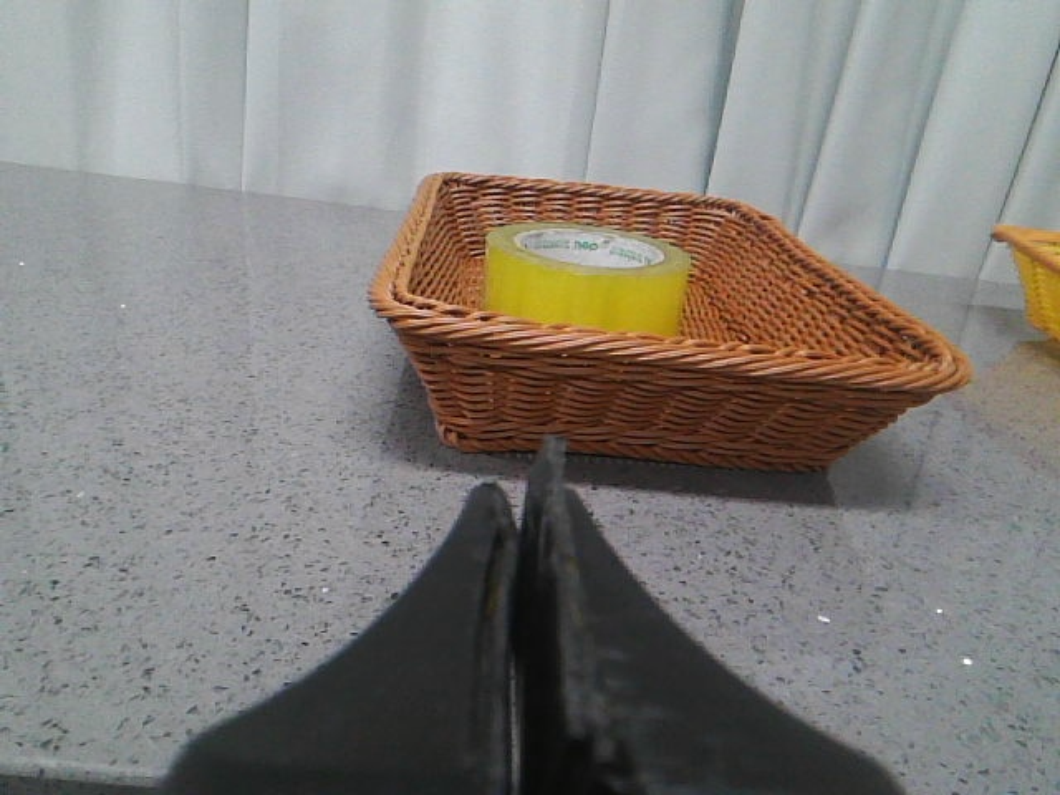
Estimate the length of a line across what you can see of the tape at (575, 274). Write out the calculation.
True span ≈ 10.3 cm
Opposite edges: (486, 263), (685, 289)
Apparent span = √((685 − 486)² + (289 − 263)²) = 201 px
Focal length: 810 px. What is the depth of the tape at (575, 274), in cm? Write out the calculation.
Depth = focal length × true span ÷ apparent span = 810 × 10.3 ÷ 201 = 41.5 cm
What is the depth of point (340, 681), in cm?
6.8
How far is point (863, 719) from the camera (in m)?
0.227
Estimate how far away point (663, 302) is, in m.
0.409
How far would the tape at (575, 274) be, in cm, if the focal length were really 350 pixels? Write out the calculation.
Depth = focal length × true span ÷ apparent span = 350 × 10.3 ÷ 201 = 17.9 cm
